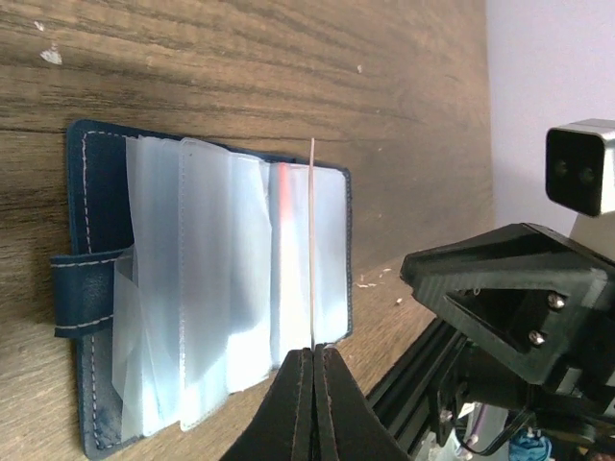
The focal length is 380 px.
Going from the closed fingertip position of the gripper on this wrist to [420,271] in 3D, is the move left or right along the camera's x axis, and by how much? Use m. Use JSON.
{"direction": "right", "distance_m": 0.054}

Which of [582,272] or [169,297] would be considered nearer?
[169,297]

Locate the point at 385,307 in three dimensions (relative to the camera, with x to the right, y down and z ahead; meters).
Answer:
(0.057, 0.057, 0.291)

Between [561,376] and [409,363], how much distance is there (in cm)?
16.8

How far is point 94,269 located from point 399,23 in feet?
1.01

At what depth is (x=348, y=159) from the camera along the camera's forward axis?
0.799 ft

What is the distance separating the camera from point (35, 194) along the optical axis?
10.5 centimetres

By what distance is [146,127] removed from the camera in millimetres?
132

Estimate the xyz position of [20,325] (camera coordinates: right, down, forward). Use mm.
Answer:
(-80, 25, 102)

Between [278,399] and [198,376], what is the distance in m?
0.07

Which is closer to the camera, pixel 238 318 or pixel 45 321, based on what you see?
pixel 45 321

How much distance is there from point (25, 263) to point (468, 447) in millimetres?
498

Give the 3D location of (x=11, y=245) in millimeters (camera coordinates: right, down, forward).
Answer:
(-81, 3, 101)

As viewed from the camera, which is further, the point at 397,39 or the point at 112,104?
the point at 397,39

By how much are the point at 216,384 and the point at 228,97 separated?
0.12 m

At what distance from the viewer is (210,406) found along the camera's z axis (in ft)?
0.45

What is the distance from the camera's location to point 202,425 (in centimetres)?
15.2

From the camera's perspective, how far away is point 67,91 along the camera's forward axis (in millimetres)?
111

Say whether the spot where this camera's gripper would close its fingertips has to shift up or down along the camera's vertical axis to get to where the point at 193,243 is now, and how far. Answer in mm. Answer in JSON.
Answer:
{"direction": "up", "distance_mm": 31}

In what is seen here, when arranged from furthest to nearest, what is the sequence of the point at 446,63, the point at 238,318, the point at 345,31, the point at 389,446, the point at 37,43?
the point at 446,63
the point at 345,31
the point at 238,318
the point at 37,43
the point at 389,446

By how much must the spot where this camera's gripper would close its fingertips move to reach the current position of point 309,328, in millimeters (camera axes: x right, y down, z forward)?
(-1, 13, 93)

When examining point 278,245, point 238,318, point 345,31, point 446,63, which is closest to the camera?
point 238,318

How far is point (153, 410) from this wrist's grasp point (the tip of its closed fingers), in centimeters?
5.8

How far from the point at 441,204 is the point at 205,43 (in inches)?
12.18

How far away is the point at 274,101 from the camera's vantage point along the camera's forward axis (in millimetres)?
186

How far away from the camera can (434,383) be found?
1.178ft

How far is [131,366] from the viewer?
4.31 inches
